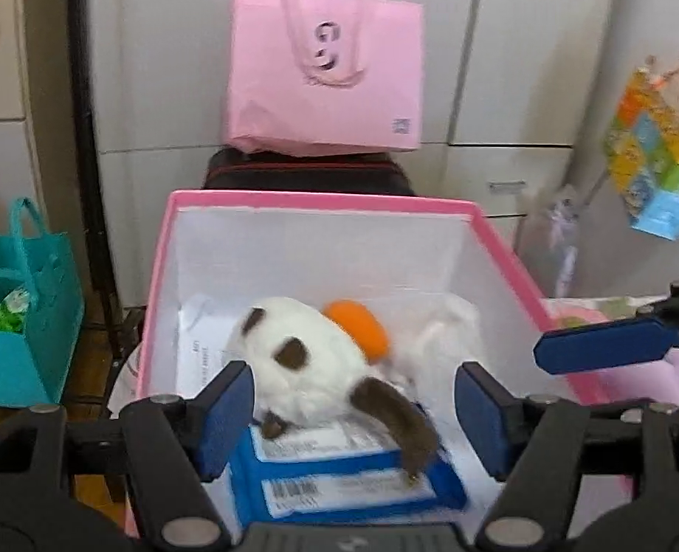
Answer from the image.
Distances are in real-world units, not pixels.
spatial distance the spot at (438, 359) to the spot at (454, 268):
7.4 centimetres.
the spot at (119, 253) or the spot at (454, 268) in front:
The spot at (454, 268).
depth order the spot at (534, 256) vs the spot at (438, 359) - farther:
The spot at (534, 256).
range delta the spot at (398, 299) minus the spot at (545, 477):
31.2 centimetres.
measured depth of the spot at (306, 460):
28.6 centimetres.
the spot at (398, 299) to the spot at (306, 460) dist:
14.2 centimetres.
